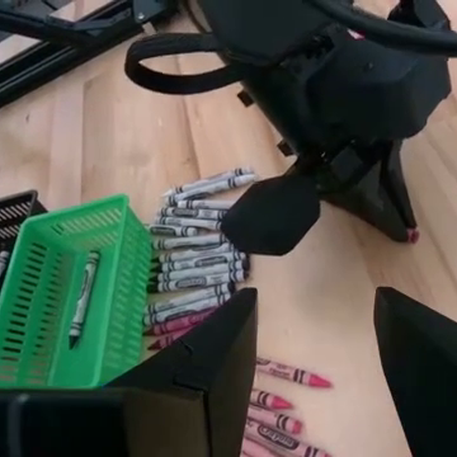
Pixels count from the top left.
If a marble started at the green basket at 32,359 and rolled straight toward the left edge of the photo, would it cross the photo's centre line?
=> no
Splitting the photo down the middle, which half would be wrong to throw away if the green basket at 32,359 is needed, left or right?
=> left
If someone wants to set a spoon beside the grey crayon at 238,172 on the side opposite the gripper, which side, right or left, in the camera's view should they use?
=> left
